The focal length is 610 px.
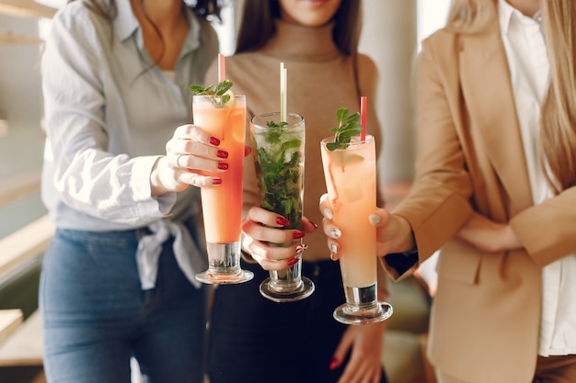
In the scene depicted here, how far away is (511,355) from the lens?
1.21 metres

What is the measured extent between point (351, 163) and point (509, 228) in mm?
477

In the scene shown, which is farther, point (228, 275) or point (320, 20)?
point (320, 20)

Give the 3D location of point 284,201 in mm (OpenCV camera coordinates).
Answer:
(-5, 15, 894)

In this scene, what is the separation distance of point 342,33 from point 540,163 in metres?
0.49

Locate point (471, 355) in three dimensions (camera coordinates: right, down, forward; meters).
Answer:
(0.38, 0.34, 1.25)

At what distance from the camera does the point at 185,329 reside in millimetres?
1283

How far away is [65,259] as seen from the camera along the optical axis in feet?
3.86

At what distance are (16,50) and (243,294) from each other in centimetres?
64

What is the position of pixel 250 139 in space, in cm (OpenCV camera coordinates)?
(-6, -8, 91)

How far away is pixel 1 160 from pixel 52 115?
16 centimetres

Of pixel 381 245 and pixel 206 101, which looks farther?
pixel 381 245

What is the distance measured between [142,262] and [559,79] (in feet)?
2.89

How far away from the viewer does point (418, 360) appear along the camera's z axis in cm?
252

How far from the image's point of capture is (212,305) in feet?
4.23

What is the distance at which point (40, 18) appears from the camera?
1162mm

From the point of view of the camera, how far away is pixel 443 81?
1233mm

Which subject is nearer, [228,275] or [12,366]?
[228,275]

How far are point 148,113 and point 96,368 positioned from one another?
483mm

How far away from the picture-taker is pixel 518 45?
121 centimetres

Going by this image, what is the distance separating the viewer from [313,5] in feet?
4.05

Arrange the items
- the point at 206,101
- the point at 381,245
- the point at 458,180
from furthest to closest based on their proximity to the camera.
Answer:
the point at 458,180 > the point at 381,245 > the point at 206,101

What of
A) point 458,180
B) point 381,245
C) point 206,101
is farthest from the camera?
point 458,180
